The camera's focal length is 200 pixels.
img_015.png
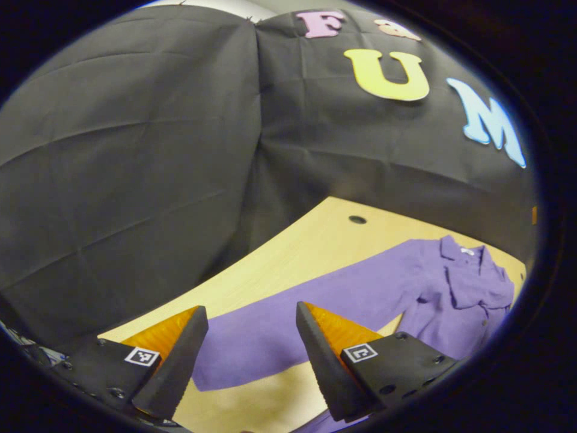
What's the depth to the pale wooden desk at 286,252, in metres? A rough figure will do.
0.38 meters
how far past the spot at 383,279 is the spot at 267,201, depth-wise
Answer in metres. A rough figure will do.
0.72 meters
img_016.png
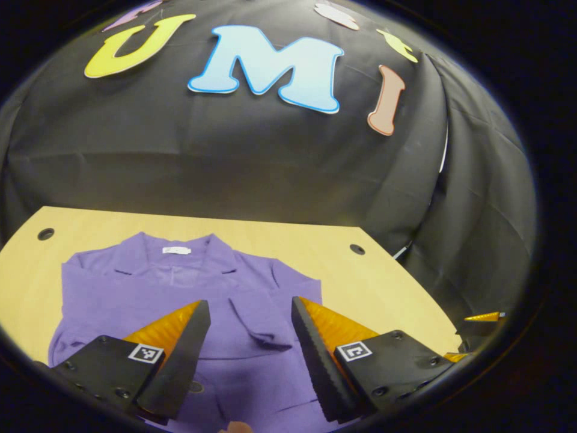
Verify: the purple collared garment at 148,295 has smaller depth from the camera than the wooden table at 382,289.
yes
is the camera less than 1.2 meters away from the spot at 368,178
yes
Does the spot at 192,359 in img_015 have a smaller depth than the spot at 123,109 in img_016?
yes
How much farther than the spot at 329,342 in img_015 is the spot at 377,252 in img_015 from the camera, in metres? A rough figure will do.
0.31 meters
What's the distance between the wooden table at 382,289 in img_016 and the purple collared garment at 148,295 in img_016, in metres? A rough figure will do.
0.48 meters
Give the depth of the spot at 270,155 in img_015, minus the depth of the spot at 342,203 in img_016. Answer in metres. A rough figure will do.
0.35 meters
